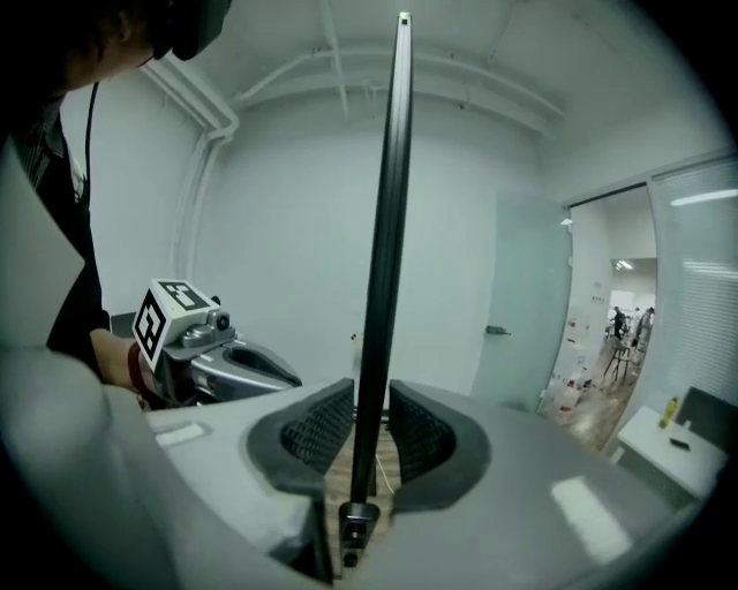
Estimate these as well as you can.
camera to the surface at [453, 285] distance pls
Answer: 1.44 meters or so.
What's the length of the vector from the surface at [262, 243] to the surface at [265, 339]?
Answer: ~0.93 meters
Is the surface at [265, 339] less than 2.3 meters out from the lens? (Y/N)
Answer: Y
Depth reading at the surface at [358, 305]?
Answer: Its depth is about 1.49 meters.
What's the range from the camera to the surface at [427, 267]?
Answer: Close to 1.44 meters.
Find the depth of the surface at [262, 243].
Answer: 1.48 meters from the camera.
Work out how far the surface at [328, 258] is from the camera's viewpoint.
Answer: It's about 1.47 meters away.
